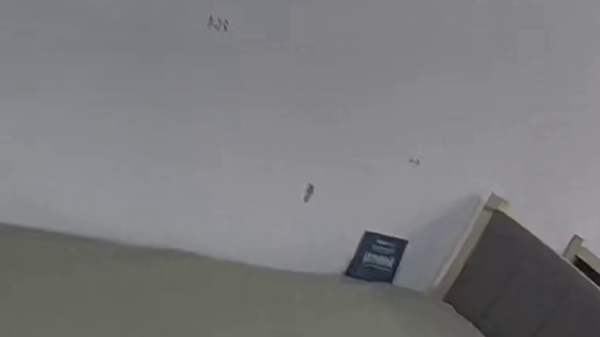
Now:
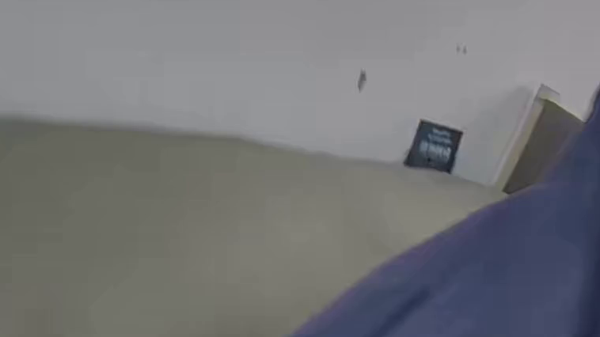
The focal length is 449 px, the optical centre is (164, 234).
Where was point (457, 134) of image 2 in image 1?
[401, 243]
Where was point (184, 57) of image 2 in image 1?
[126, 161]
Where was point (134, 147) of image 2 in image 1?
[65, 262]
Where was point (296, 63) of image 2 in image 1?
[243, 174]
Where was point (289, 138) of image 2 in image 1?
[229, 249]
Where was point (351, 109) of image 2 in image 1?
[296, 221]
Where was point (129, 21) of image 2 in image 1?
[70, 119]
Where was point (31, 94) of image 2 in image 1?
out of view
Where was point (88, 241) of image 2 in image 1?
out of view
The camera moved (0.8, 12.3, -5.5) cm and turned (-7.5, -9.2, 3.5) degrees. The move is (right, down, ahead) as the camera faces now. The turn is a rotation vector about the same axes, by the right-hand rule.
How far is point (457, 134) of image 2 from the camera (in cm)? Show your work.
In image 1: (401, 243)
Lens distortion: too large to triangulate
Depth by eye ≈ 109.4 cm
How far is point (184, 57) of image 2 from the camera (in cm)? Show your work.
In image 1: (126, 161)
Lens distortion: too large to triangulate
Depth by eye ≈ 92.6 cm
